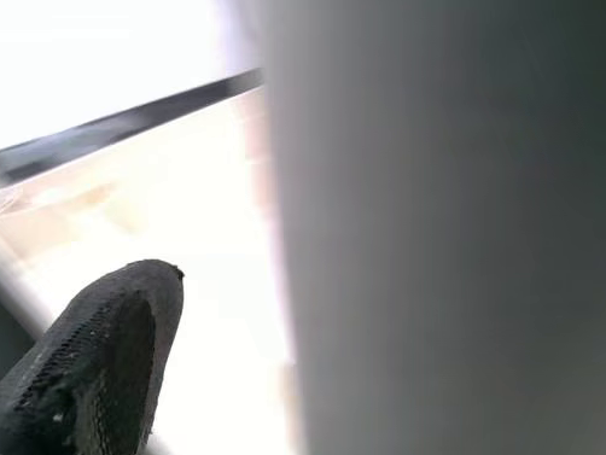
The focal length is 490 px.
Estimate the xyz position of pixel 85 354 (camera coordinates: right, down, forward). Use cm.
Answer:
(-3.0, 1.7, 6.7)

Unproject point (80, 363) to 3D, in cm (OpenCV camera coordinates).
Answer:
(-3.0, 1.8, 6.5)

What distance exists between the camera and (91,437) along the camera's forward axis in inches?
2.55

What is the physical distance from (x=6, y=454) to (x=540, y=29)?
12.3 centimetres

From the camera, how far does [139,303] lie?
0.080m

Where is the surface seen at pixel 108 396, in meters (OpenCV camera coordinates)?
(-0.028, 0.024, 0.069)

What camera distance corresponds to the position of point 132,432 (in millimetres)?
74

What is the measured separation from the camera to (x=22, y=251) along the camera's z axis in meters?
0.307

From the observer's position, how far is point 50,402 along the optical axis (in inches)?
2.38

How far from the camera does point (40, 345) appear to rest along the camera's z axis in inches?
2.72

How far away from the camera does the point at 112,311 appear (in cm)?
7.5

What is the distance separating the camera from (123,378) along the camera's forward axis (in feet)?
0.237

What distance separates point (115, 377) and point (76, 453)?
0.036 ft

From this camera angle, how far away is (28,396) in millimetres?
61
